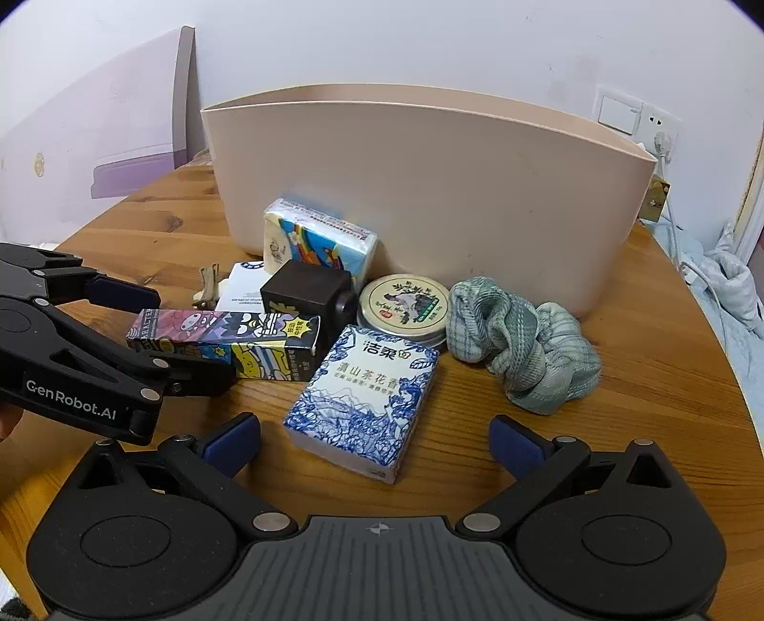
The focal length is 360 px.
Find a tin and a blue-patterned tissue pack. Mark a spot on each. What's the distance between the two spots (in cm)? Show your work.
Tin: at (404, 306), depth ≈ 19.0 cm
Blue-patterned tissue pack: at (363, 397), depth ≈ 14.4 cm
Difference across the image ≈ 4.5 cm
Depth difference = 19.0 − 14.4 = 4.6 cm
Distance = √(difference across the image² + depth difference²) = √(4.5² + 4.6²) = 6.4 cm
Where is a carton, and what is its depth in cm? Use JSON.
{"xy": [229, 344], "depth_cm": 16.2}
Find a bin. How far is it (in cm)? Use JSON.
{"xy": [454, 201], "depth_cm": 17.0}
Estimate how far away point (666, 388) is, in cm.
17.4
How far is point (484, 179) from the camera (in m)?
0.16
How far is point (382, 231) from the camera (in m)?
0.20
